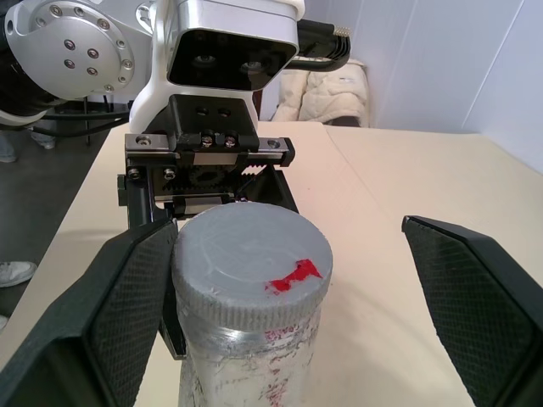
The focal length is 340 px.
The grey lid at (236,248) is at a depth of 10 centimeters.
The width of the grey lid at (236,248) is 4 centimeters.
